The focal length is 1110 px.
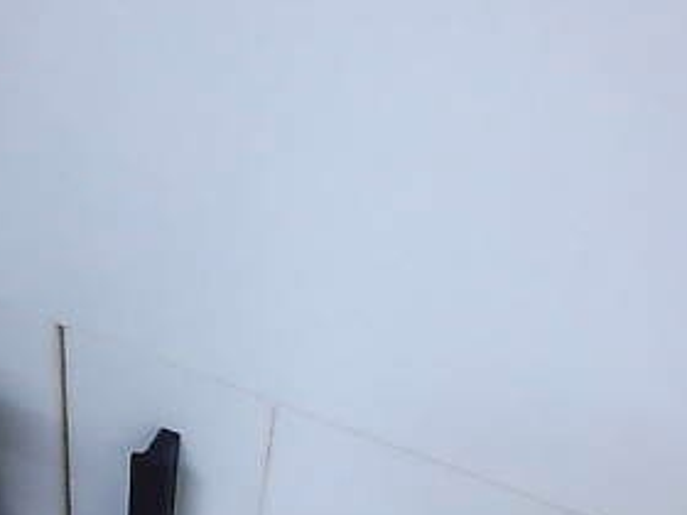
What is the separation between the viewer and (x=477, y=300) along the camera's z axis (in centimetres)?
26.8

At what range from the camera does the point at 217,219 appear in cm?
28.1

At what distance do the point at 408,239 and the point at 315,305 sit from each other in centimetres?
3.6

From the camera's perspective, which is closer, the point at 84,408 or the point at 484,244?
the point at 484,244

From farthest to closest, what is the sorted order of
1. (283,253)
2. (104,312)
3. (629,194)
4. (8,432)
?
(8,432)
(104,312)
(283,253)
(629,194)

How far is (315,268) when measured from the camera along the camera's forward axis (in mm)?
279

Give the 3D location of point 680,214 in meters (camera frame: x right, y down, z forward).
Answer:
(0.071, -0.009, 0.235)

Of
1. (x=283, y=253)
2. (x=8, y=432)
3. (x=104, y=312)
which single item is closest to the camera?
(x=283, y=253)

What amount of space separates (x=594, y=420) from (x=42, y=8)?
6.55 inches

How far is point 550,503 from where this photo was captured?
0.30 meters

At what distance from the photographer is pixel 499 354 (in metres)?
0.28

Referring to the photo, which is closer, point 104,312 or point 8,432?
point 104,312

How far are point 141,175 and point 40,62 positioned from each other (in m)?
0.04

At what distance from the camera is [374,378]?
295 millimetres

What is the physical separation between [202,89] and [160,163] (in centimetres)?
2.7

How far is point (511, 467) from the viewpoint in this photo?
0.972ft

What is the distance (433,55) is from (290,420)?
126 millimetres

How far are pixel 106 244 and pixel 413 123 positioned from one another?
0.329 feet

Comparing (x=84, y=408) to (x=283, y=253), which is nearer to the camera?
(x=283, y=253)

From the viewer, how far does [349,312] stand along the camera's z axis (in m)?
0.28

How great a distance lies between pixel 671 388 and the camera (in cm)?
26.3

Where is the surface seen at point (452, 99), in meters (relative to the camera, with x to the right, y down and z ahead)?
(0.023, -0.034, 0.238)

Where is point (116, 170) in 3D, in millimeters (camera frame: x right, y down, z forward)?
(-58, -22, 283)
